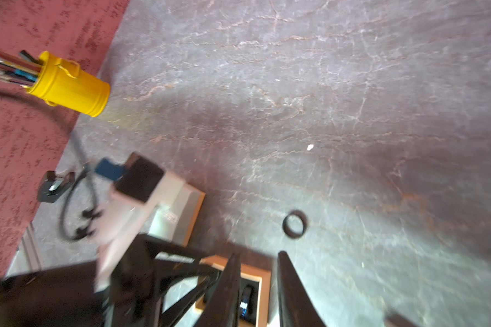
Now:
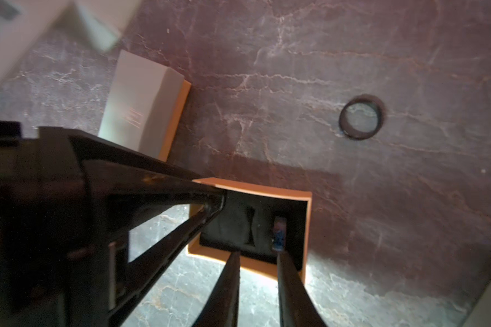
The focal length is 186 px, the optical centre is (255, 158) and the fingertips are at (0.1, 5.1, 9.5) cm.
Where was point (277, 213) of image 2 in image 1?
[248, 285]
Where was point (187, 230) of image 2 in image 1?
[195, 293]
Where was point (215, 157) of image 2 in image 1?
[216, 242]
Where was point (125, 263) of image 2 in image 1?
[161, 312]
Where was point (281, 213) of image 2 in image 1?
[250, 285]
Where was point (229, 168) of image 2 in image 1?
[224, 249]
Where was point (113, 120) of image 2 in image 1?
[160, 219]
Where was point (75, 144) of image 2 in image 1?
[144, 246]
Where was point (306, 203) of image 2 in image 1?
[259, 283]
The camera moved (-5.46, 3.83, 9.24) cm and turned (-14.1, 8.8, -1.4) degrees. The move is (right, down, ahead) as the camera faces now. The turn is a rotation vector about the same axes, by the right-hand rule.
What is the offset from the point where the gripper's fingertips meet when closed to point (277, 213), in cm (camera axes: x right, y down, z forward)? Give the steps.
Match in image 1: (248, 285)
Lens distortion: small
Without the rotation = (248, 285) rotated by (14.1, -8.8, 1.4) degrees = (219, 228)
Disparity in x = 219 - 277 = -58 px
Pixels from centre = 219 - 255 = -36 px
Depth = (focal length · move right - pixels from centre · move ahead) / disparity = (186 · (-5.46) - (-36) · 9.24) / (-58) = (-1015.56 - (-332.64)) / (-58) = -682.92 / (-58) = 11.8 cm
Right of the camera ≈ 1.4 cm
Down from the camera ≈ 3.2 cm
From the fingertips = (right, down, depth) - fingertips = (1.4, 3.2, 11.8) - (0.1, 5.1, 9.5) = (1.3, -1.9, 2.3) cm
Between the fingers? no
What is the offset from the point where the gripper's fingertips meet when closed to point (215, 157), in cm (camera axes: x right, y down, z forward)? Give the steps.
Match in image 1: (216, 242)
Lens distortion: small, but non-square pixels can throw off triangulation
Depth by eye ≈ 14.8 cm
Right of the camera = (x - centre x) · depth / focal length = (215 - 255) · 14.8 / 186 = -3.2 cm
Down from the camera = (y - centre y) · depth / focal length = (157 - 158) · 14.8 / 186 = -0.1 cm
From the fingertips = (right, down, depth) - fingertips = (-3.2, -0.1, 14.8) - (0.1, 5.1, 9.5) = (-3.3, -5.2, 5.3) cm
Between the fingers? no
